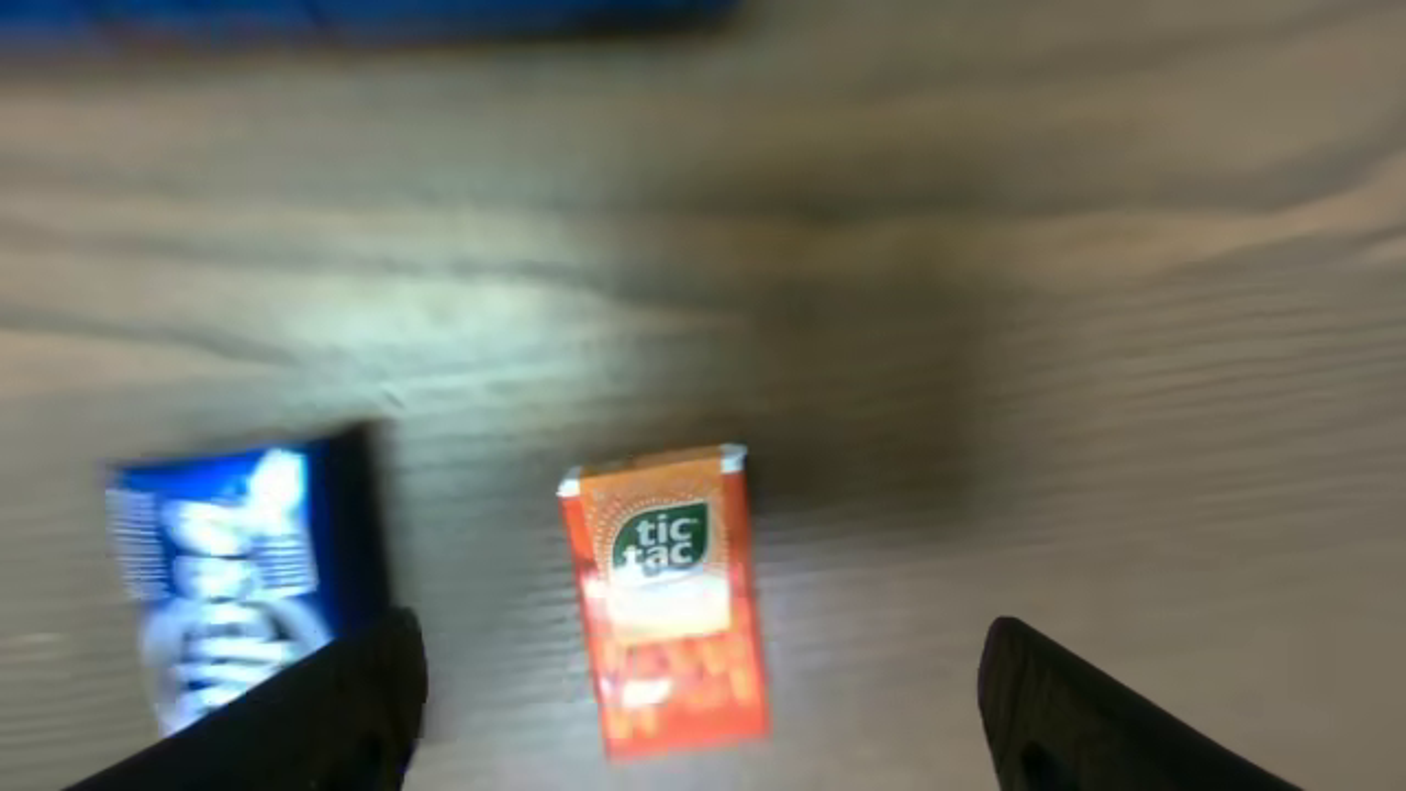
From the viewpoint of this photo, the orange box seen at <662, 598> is 16 cm away.
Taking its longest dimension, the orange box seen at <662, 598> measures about 7 cm.
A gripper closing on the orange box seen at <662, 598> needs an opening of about 4 cm.
